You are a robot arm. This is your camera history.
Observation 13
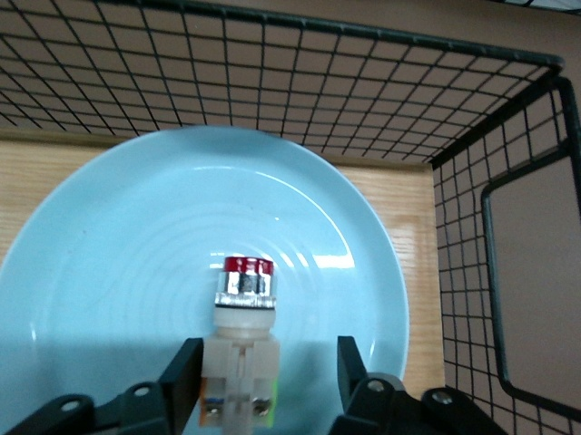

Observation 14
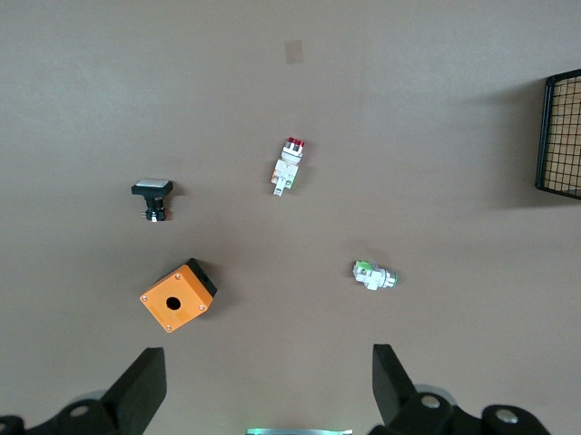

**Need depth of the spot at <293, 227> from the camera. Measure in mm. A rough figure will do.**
545

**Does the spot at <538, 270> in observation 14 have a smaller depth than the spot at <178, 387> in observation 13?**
Nope.

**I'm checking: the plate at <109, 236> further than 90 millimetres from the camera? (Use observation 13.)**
Yep.

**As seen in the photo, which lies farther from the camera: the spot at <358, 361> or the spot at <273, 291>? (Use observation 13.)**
spot at <273, 291>

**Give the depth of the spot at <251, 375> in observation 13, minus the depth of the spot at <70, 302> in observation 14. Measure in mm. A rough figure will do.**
-433

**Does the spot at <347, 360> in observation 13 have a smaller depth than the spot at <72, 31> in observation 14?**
Yep.

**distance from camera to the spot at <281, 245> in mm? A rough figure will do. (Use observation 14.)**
553

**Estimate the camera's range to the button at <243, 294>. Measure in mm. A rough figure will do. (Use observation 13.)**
163

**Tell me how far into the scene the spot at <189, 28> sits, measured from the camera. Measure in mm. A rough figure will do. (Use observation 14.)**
476

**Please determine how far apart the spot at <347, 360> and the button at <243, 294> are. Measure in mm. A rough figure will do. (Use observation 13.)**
55

